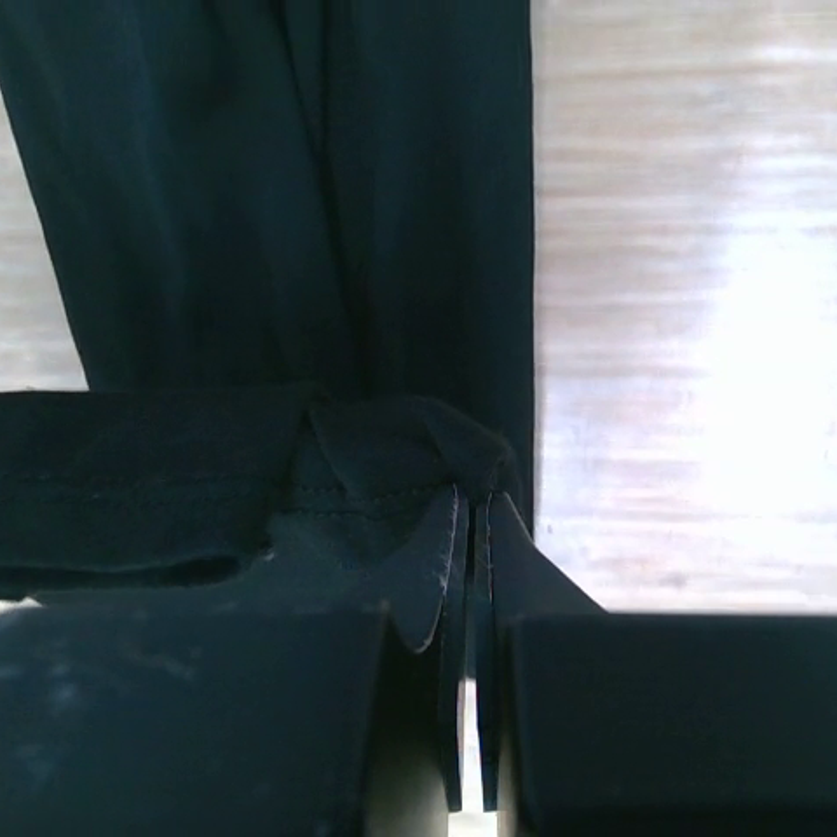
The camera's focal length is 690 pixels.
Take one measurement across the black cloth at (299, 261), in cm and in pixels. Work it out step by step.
Physical span ≈ 16.1 cm
Opposite edges: (53, 261), (532, 261)
Span in pixels = 532 - 53 = 479 px
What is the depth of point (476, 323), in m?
0.217
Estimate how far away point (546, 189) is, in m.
0.209
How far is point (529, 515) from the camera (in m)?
0.247
